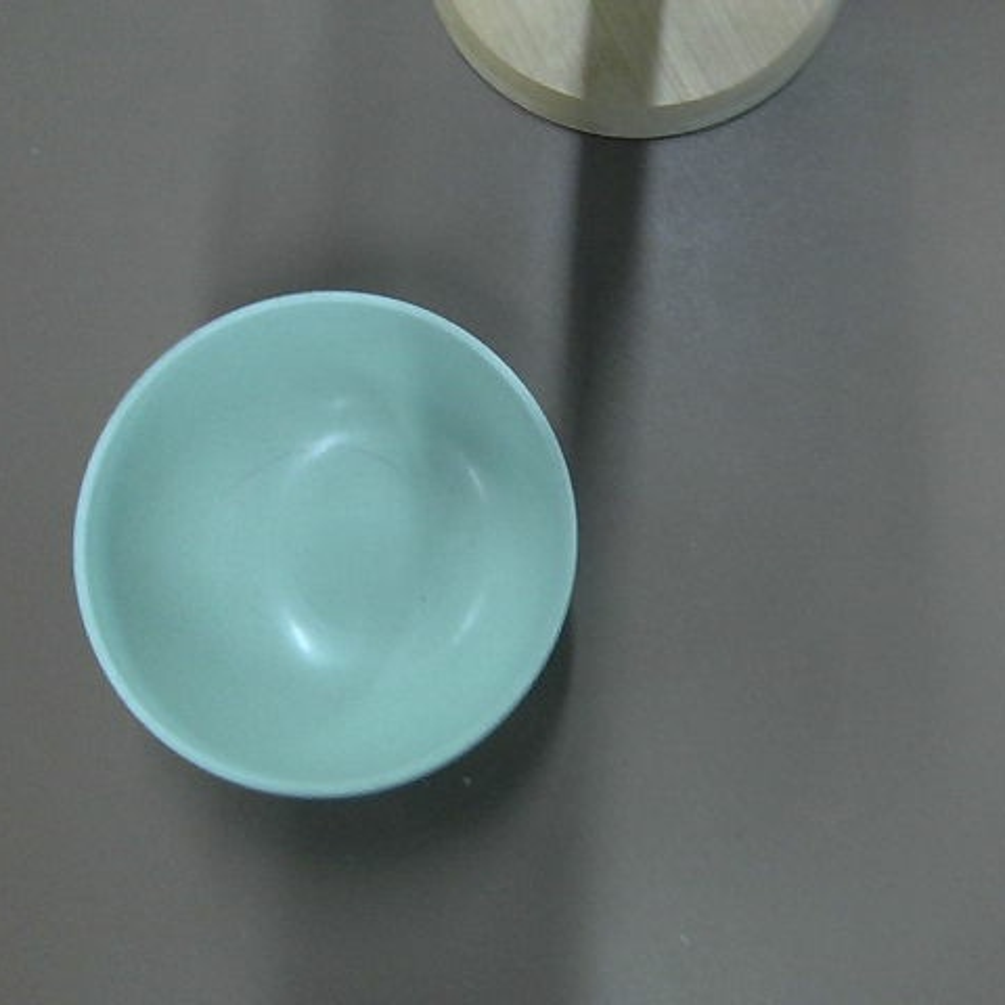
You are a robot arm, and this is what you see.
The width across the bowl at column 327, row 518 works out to 13.4cm.
